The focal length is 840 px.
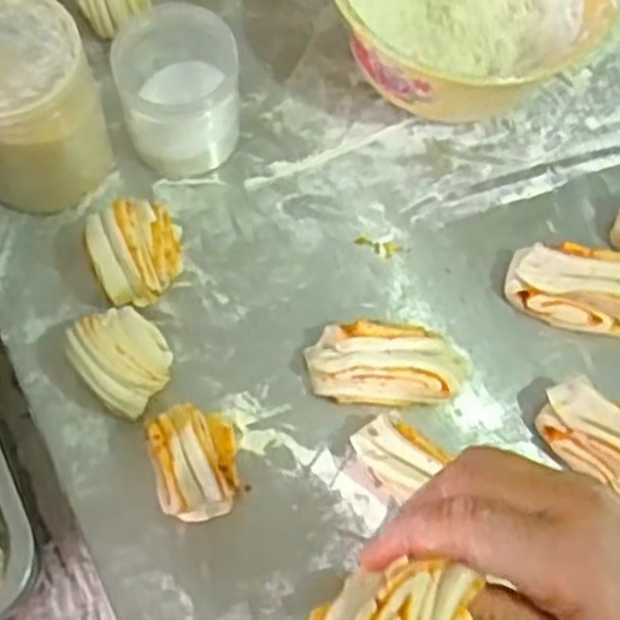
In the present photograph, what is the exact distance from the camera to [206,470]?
0.485m

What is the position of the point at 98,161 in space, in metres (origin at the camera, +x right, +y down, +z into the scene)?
(-0.153, -0.107, 0.606)

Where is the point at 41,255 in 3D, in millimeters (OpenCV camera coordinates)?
(-190, -38, 595)

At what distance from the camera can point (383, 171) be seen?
0.629 metres

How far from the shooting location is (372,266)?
60.3 centimetres

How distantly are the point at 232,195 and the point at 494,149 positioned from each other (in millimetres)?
202

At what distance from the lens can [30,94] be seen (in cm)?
50.7

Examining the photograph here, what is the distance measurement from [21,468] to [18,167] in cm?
24.3

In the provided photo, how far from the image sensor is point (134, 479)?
53.5 centimetres

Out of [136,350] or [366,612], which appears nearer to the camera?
[366,612]

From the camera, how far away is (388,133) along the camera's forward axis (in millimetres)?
642

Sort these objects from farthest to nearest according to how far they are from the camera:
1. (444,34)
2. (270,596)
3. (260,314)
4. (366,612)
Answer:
(444,34), (260,314), (270,596), (366,612)

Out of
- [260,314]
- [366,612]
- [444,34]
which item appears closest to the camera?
[366,612]

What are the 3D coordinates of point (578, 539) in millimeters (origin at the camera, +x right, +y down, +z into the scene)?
(92, 79, 292)

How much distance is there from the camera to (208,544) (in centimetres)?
52.1

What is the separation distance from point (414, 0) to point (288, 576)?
45.3 centimetres

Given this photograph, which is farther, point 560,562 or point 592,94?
point 592,94

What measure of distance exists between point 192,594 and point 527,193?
370mm

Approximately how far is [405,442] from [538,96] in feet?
1.043

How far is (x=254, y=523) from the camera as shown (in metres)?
0.529

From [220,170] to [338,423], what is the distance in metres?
0.210

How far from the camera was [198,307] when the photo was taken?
58.4 cm

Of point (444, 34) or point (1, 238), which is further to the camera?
point (444, 34)
